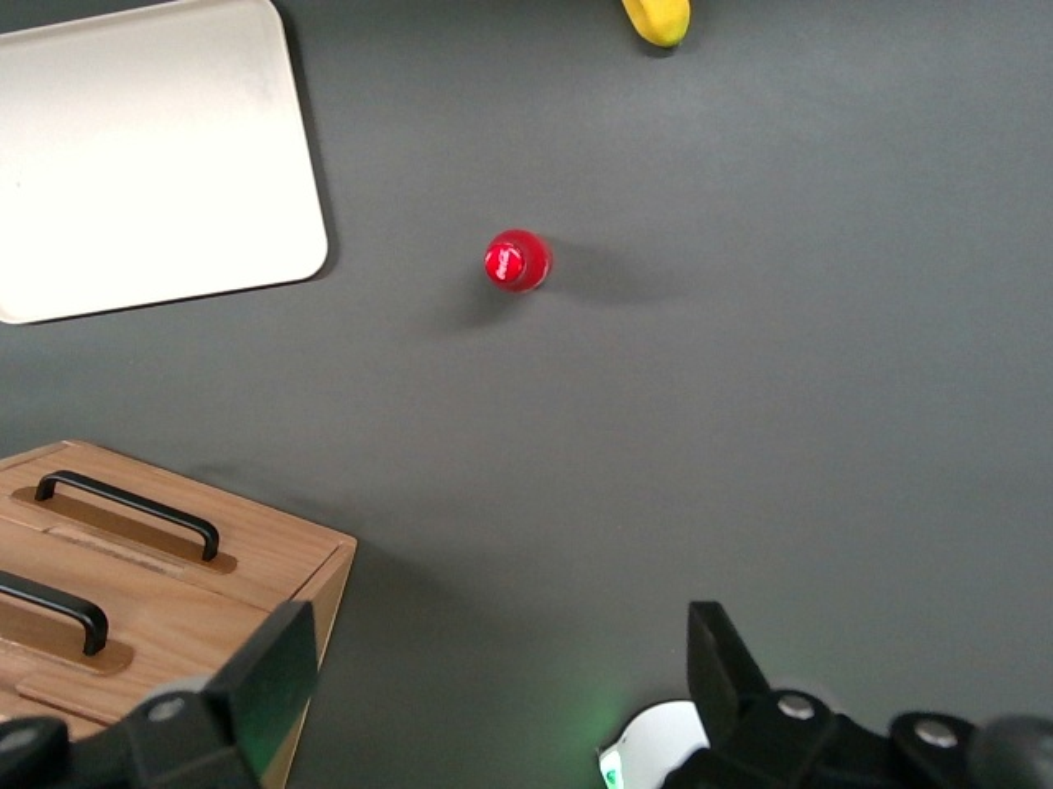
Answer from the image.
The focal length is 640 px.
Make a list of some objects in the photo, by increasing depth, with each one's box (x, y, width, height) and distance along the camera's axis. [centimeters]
- red bottle: [484, 228, 69, 65], 46.6 cm
- wooden drawer box: [0, 442, 355, 296], 55.2 cm
- white tray: [0, 0, 327, 324], 63.0 cm

